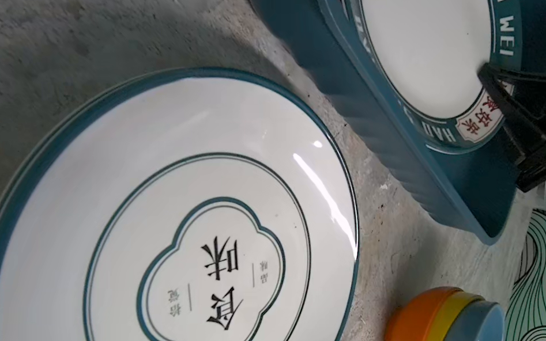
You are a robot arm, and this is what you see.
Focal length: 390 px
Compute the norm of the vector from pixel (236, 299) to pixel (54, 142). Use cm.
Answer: Approximately 11.7 cm.
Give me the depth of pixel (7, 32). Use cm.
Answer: Approximately 17.2 cm.
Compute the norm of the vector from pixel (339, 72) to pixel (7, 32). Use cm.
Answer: Approximately 13.5 cm.
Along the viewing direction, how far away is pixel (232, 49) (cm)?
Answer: Approximately 23.0 cm.
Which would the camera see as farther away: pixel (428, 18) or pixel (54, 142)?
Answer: Pixel (428, 18).
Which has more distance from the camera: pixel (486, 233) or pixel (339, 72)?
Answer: Pixel (486, 233).
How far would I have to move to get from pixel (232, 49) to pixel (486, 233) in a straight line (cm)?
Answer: Approximately 26.1 cm.
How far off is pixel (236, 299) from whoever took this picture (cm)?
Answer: Approximately 22.5 cm.
